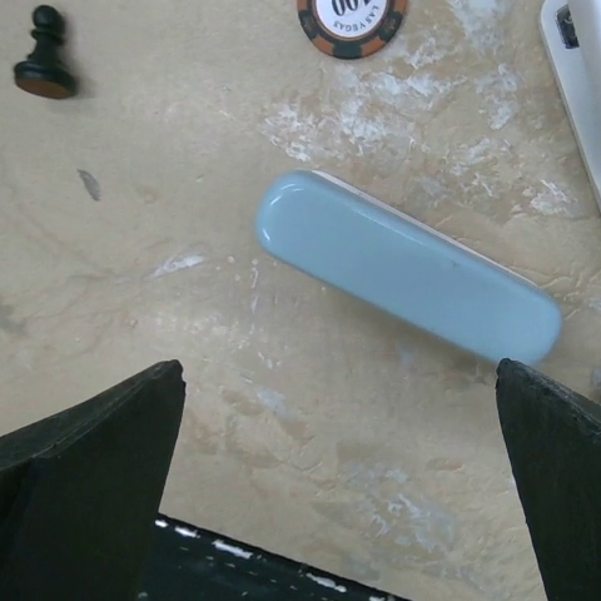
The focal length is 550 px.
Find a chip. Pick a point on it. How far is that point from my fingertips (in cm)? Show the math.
Where the fingertips would meet: at (334, 404), depth: about 14.8 cm
Chip: at (337, 28), depth: about 19.8 cm
Forward = object depth - fingertip depth = 19.8 - 14.8 = 5.0 cm
Right of the fingertips: about 0.0 cm
Down from the fingertips: about -12.8 cm
Straight-line distance = sqrt(forward^2 + right^2 + down^2) = sqrt(5.0^2 + 0.0^2 + (-12.8)^2) = 13.7 cm
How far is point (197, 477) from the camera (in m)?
0.247
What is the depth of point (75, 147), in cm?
22.6
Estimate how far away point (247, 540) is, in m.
0.249
